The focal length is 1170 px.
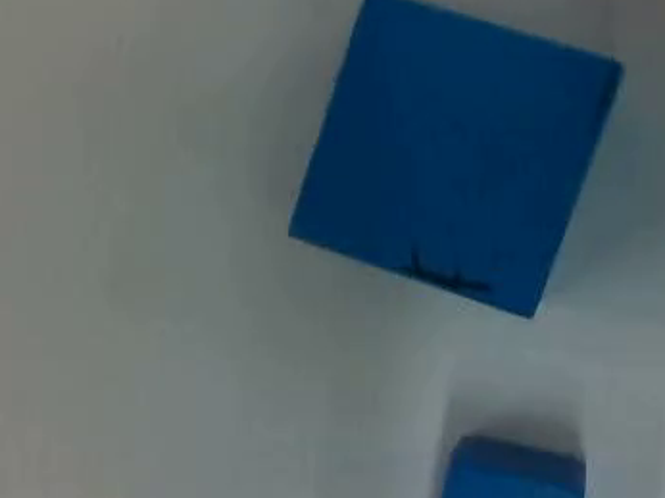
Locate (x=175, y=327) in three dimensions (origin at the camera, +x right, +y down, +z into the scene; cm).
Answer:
(-4.0, 2.0, 29.9)

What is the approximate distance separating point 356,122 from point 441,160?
0.063 ft

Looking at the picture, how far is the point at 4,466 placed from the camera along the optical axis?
1.010 ft

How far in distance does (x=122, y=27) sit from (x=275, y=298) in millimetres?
80

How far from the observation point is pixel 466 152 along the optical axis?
236 millimetres

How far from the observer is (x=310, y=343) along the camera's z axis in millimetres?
293

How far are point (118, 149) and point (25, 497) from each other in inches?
3.74

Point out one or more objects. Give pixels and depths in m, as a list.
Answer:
- big blue cube (454, 150): 0.236 m

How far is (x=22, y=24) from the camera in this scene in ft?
1.014

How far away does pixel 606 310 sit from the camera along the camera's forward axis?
0.915 ft

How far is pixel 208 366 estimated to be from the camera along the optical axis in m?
0.297

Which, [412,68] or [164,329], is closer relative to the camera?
[412,68]

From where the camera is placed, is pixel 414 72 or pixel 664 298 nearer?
pixel 414 72

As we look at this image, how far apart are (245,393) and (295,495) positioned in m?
0.029

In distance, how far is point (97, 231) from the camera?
0.304m

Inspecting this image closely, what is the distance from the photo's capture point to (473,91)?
0.775 feet

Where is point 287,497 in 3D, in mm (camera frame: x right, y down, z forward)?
(-11, 63, 293)

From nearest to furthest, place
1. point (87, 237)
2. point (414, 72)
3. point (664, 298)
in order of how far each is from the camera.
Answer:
point (414, 72)
point (664, 298)
point (87, 237)
